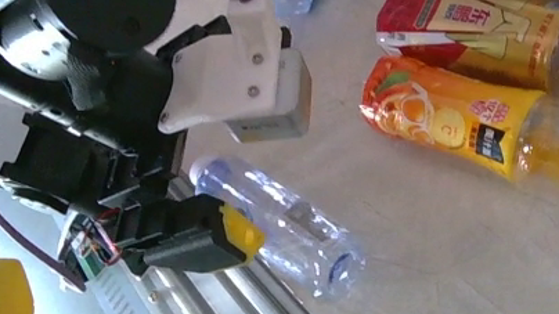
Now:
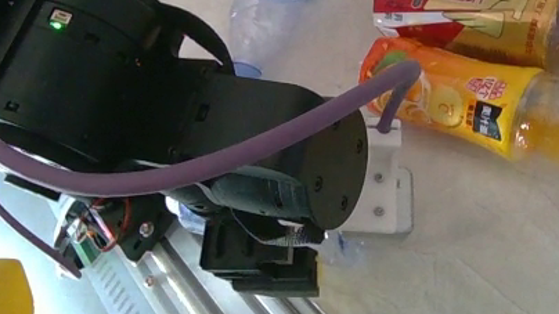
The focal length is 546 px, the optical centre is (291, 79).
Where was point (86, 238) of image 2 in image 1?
[90, 252]
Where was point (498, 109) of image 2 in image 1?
[501, 133]
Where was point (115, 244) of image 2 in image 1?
[119, 257]
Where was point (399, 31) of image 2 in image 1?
[402, 50]
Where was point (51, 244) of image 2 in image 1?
[55, 256]
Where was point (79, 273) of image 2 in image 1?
[84, 286]
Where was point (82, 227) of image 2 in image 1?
[86, 241]
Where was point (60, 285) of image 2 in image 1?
[64, 299]
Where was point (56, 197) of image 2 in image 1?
[59, 208]
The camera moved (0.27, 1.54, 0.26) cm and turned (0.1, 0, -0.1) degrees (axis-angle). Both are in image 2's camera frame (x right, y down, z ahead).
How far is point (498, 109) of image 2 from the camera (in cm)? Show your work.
Match in image 1: (501, 133)
Lens distortion: small
With the camera's turn undone = (501, 133) rotated by (-0.1, 0, 0.1) degrees = (501, 134)
Shift in y = 134 - 109 = 25 px
Pixels from centre = 134 - 79 = 55 px
Depth = (focal length × move down - pixels from centre × move ahead) / shift = (546 × 1.54 - 55 × 0.26) / 25 = (840.84 - 14.3) / 25 = 826.54 / 25 = 33.1 cm
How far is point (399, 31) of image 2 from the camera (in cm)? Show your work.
Match in image 1: (402, 50)
Lens distortion: small
With the camera's turn undone = (402, 50) rotated by (-0.1, 0, 0.1) degrees = (402, 51)
Shift in y = 51 - 31 = 20 px
Pixels from centre = 51 - 79 = -28 px
Depth = (focal length × move down - pixels from centre × move ahead) / shift = (546 × 1.54 - (-28) × 0.26) / 20 = (840.84 - (-7.28)) / 20 = 848.12 / 20 = 42.4 cm
